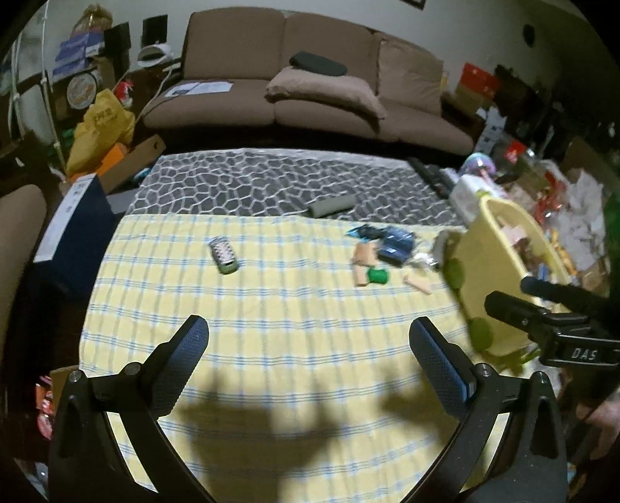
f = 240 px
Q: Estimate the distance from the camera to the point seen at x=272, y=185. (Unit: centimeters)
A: ~46.4 cm
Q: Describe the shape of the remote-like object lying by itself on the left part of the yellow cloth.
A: It is elongated, roughly a rectangle with rounded ends.
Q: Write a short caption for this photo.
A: Robot grippers reach over a checked yellow cloth in a cluttered living room with a brown sofa.
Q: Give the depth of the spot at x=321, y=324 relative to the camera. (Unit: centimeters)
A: ~29.6 cm
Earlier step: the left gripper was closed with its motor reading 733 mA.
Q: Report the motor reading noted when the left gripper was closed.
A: The motor reading was 733 mA.
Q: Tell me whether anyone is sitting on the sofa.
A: No, nobody is sitting on the sofa.
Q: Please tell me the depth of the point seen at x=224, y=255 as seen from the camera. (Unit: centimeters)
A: ~31.4 cm
